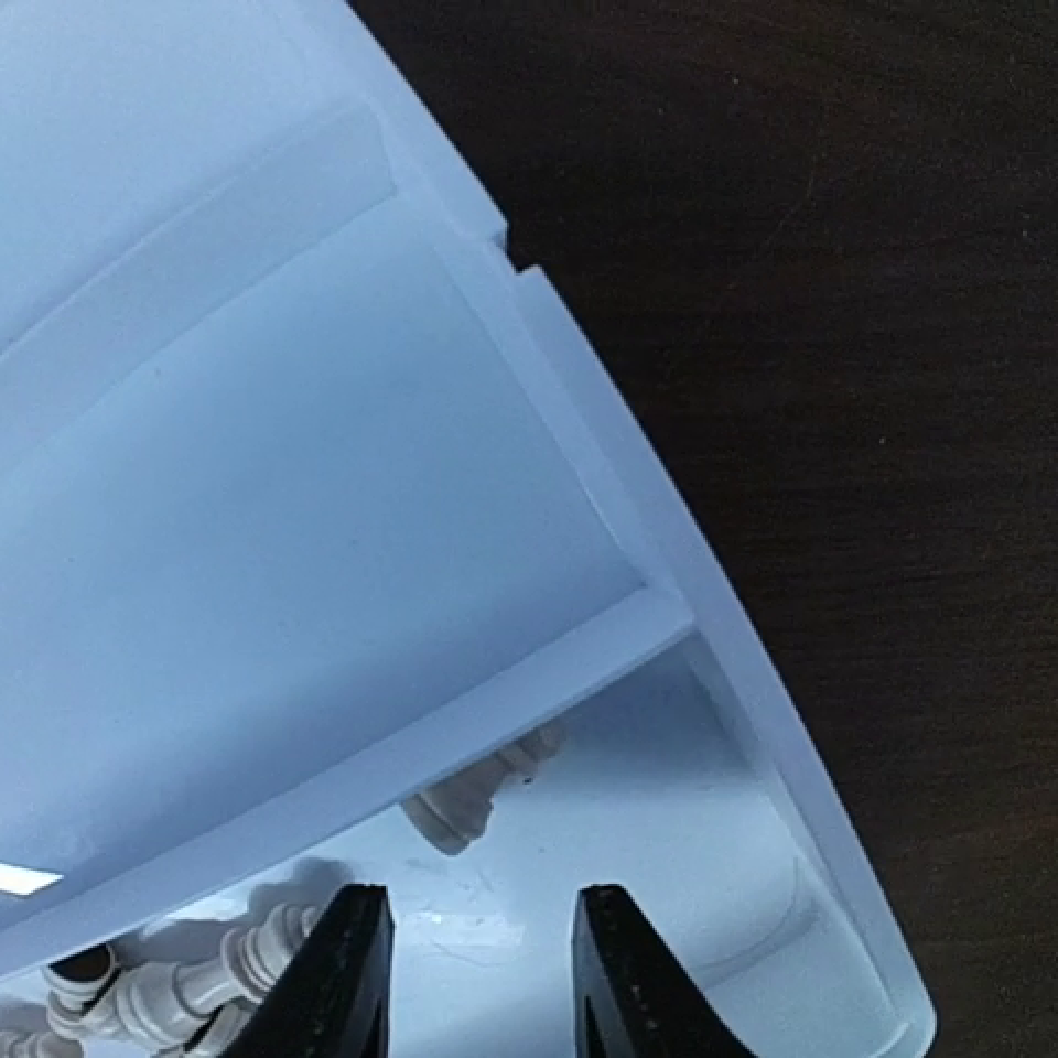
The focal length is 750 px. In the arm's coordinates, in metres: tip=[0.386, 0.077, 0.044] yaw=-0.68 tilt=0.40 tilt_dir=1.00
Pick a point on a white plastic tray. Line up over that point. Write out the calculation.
White plastic tray: at (201, 501)
Where the gripper would land: (488, 839)
Offset right in the picture ≈ -0.048 m
Offset up in the picture ≈ 0.059 m
Picture right, in the arm's axes = (cos(yaw), sin(yaw)) = (cos(-0.68), sin(-0.68)) = (0.778, -0.629)
Picture up, in the arm's axes = (-sin(yaw), cos(yaw)) = (0.629, 0.778)
Move = offset right × picture right + offset up × picture up = -0.048 × (0.778, -0.629) + 0.059 × (0.629, 0.778) = (0.000, 0.076) m
Target = tip + move = (0.386, 0.077) + (0.000, 0.076) = (0.386, 0.153) m
Distance to move = √(0.000² + 0.076²) = 0.076 m
Lined up already (within 0.02 m)? 0.076 ≥ 0.02, so no
